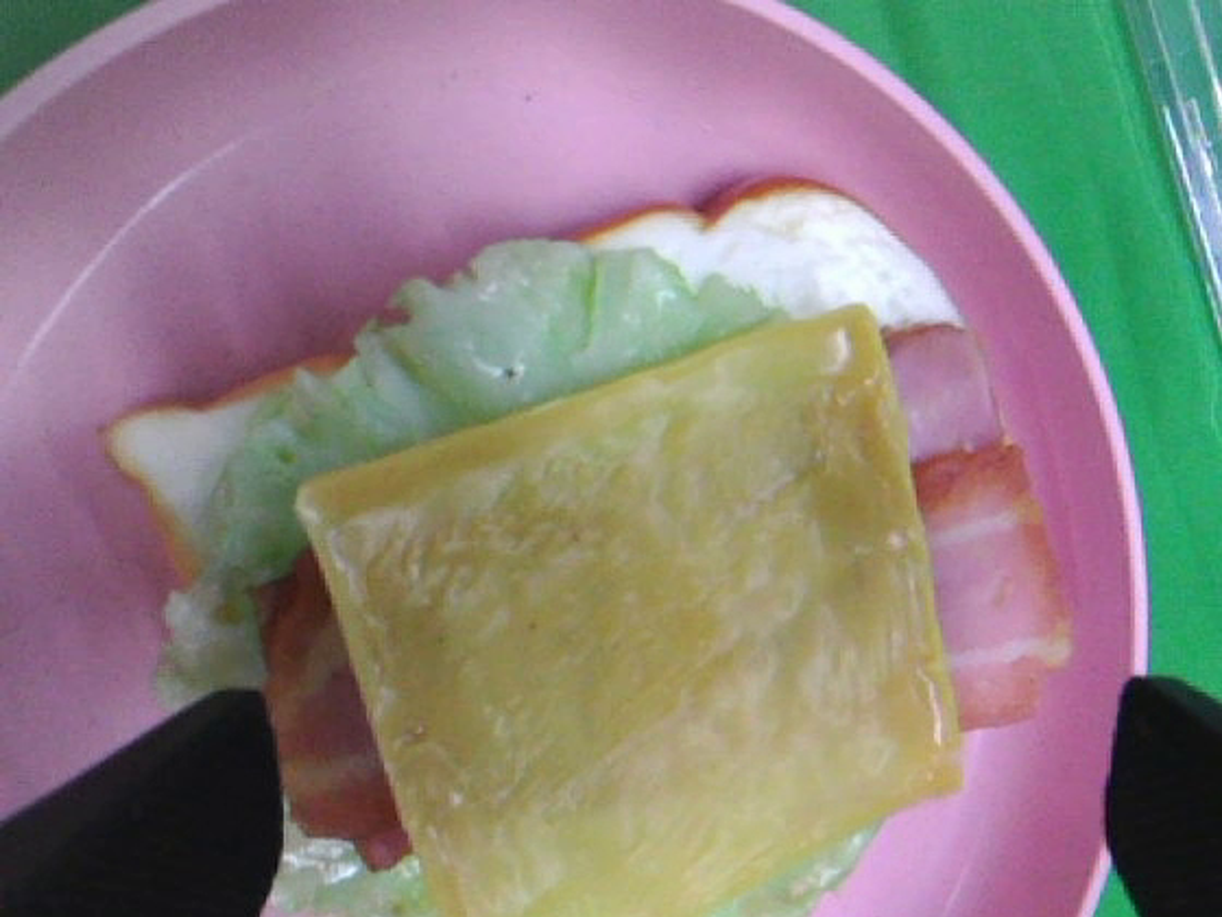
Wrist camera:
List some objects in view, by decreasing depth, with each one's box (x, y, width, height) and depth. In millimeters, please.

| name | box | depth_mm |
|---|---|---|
| bacon slice | [914, 441, 157, 288] | 190 |
| bacon slice | [886, 323, 116, 140] | 183 |
| white bread slice | [105, 179, 855, 404] | 177 |
| bacon slice | [264, 552, 146, 317] | 140 |

